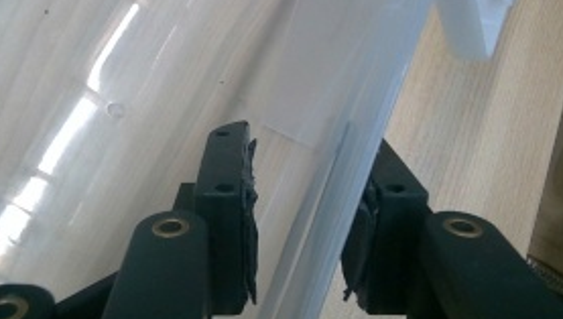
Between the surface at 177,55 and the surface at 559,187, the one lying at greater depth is the surface at 559,187.
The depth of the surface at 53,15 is 176 millimeters.
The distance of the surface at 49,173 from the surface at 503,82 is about 191 millimeters.
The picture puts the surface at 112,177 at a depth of 162 millimeters.
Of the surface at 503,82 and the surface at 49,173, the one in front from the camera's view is the surface at 49,173.
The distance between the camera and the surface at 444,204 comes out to 179 millimeters.
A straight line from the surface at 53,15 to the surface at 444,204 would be 176 millimeters long.
